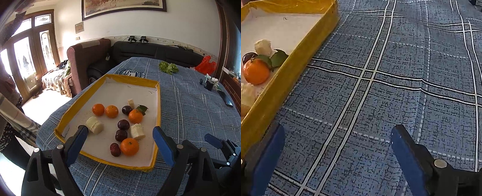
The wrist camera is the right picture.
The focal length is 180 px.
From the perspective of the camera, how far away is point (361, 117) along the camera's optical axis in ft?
0.62

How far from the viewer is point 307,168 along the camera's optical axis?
153 mm

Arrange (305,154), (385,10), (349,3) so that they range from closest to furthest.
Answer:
1. (305,154)
2. (385,10)
3. (349,3)

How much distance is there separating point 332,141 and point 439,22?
11.28 inches

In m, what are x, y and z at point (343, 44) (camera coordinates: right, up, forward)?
(-0.027, 0.080, 0.264)

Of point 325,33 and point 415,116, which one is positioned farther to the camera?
point 325,33

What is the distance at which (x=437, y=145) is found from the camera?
0.542ft

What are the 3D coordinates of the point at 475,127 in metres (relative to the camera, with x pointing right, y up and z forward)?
(0.131, -0.036, 0.174)

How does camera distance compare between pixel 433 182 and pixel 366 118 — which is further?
pixel 366 118

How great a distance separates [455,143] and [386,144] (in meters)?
0.07

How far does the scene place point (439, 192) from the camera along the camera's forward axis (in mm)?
61

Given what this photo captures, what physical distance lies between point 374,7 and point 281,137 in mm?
316

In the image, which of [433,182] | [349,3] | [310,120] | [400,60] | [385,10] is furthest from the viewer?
[349,3]

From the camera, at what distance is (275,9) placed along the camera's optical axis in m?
0.32

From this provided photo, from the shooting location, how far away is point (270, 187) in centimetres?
13.6

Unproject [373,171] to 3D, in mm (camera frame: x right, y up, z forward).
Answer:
(12, -66, 153)

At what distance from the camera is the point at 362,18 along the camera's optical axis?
1.022 ft

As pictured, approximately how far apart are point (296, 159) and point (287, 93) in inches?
3.13

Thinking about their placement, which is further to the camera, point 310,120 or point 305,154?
point 310,120

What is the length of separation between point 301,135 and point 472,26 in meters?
0.32

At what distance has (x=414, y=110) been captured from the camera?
19.1 centimetres

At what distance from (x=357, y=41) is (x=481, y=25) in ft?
0.90

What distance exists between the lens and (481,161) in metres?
0.15
